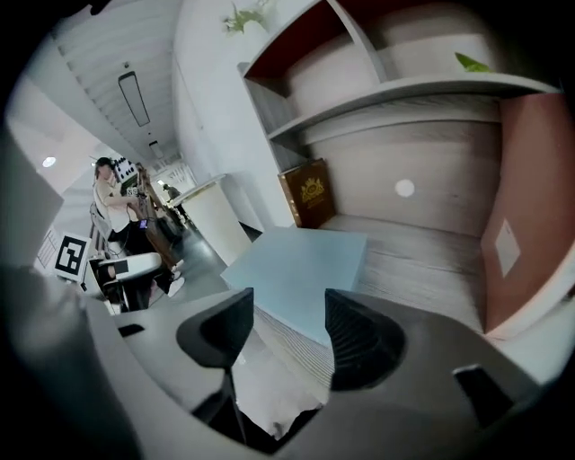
range offset point (199,167) behind point (365,199): 161 cm
range offset point (270,216) behind point (357,119): 75 cm
range offset point (272,169) behind point (374,216): 26 cm
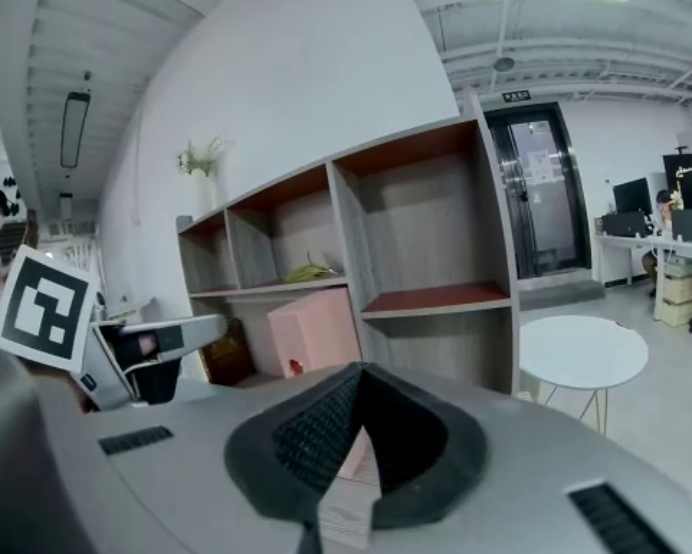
range offset point (495,364) behind point (181,337): 23 cm
range offset point (311,233) behind the pink box at pixel (311,333): 25 cm
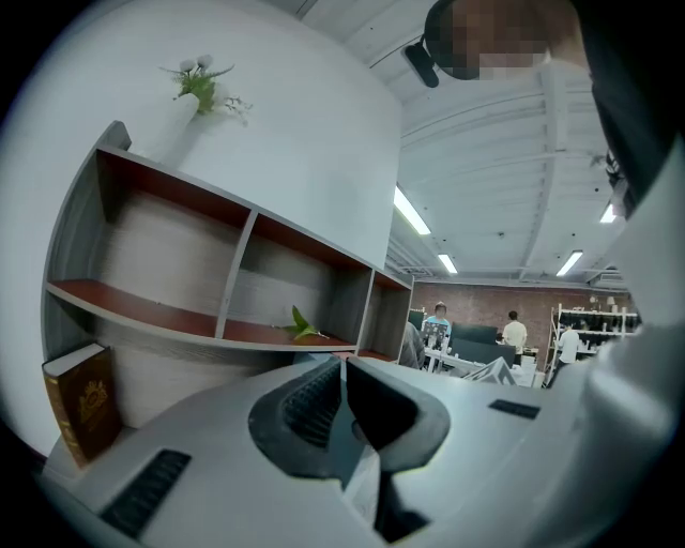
range offset point (440,229) behind point (319,300): 221 cm
range offset point (487,304) behind point (212,229): 323 cm
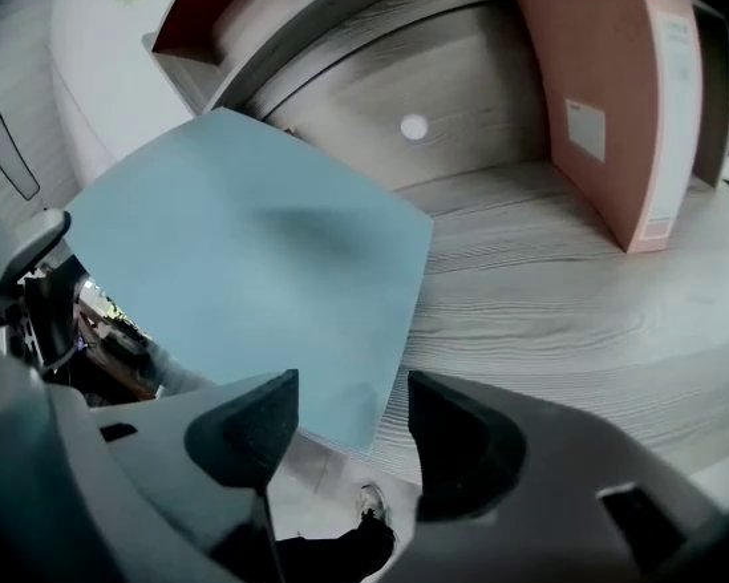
range offset point (452,166) behind point (440,324): 15 cm
range offset point (468,157) behind point (450,303): 12 cm
